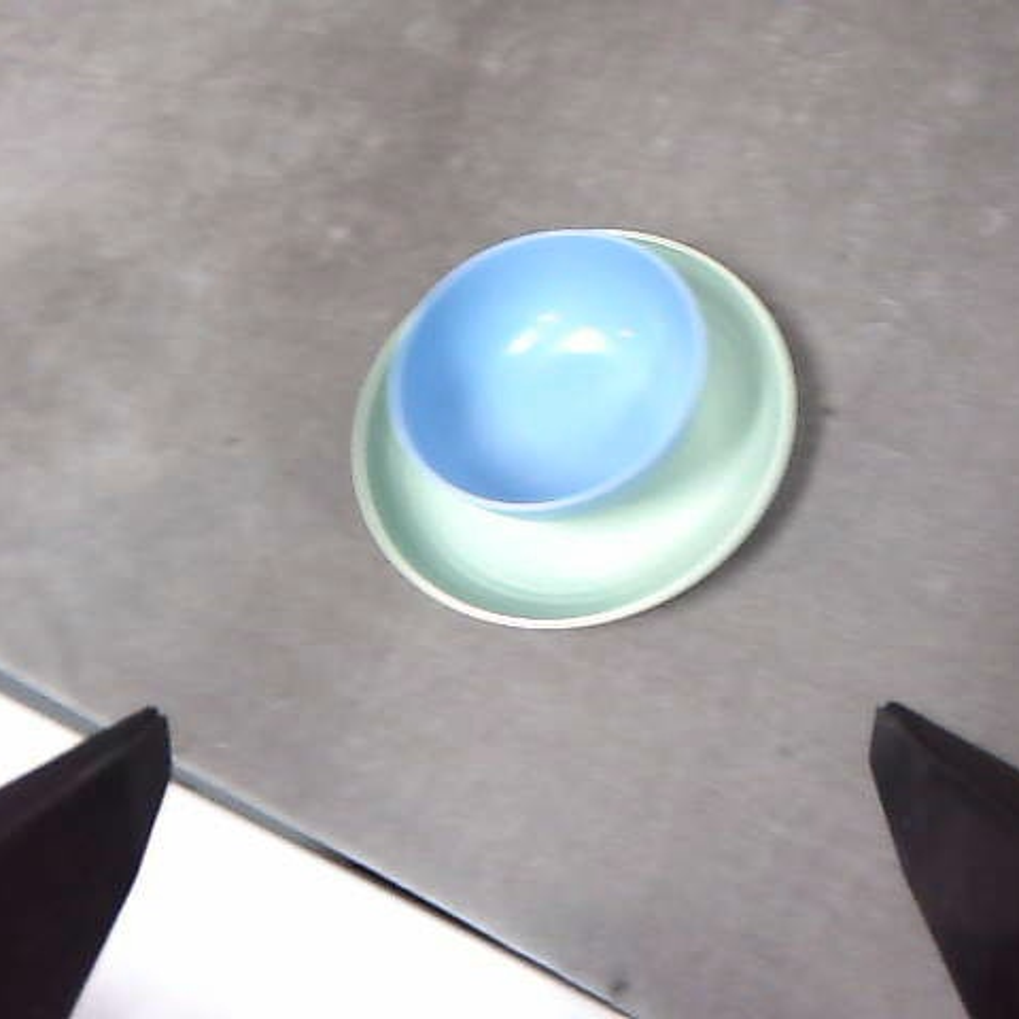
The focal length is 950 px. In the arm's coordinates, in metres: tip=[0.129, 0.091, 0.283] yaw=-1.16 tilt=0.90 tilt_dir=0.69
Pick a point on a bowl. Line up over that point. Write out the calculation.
Bowl: pixel (548, 372)
Spot straight below the gripper: (755, 913)
Gap right in the image ~ -0.071 m
Gap up in the image ~ 0.240 m
Image right, in the arm's axes = (cos(yaw), sin(yaw)) = (cos(-1.16), sin(-1.16)) = (0.399, -0.917)
Image up, in the arm's axes = (-sin(yaw), cos(yaw)) = (0.917, 0.399)
Move = gap right * image right + gap up * image up = -0.071 * (0.399, -0.917) + 0.240 * (0.917, 0.399) = (0.192, 0.161) m
New position = tip + move = (0.129, 0.091) + (0.192, 0.161) = (0.321, 0.252) m
Length of the move = sqrt(0.192**2 + 0.161**2) = 0.251 m
Lined up before the move (within 0.02 m)? 0.251 >= 0.02, so no
